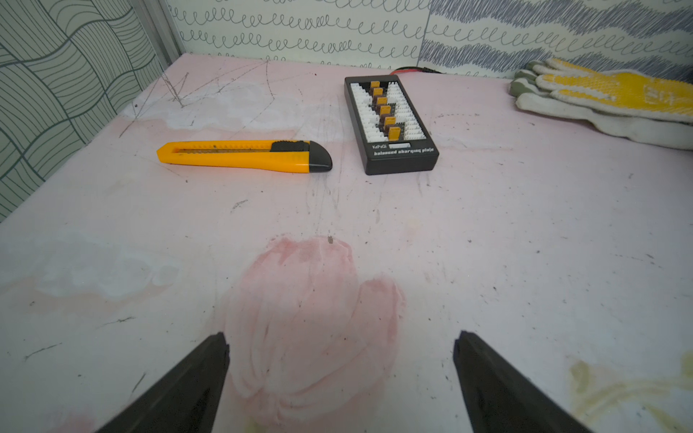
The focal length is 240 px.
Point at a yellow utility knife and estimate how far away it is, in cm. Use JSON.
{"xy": [285, 155], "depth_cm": 22.4}
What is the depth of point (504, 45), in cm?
37.1
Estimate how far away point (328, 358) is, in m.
0.143
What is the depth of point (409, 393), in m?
0.133
